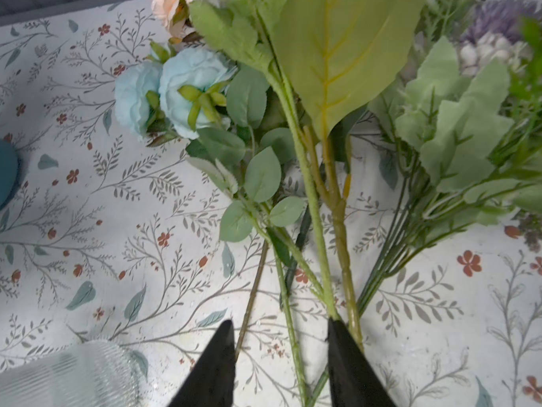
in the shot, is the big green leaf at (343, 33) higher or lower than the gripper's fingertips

higher

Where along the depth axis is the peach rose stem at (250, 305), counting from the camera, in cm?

22.3

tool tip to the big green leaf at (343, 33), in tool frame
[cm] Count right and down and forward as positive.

[3.9, -9.1, 12.2]

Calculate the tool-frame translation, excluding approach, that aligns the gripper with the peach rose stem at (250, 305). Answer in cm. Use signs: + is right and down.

[-2.5, 9.9]

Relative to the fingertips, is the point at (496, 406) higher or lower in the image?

lower

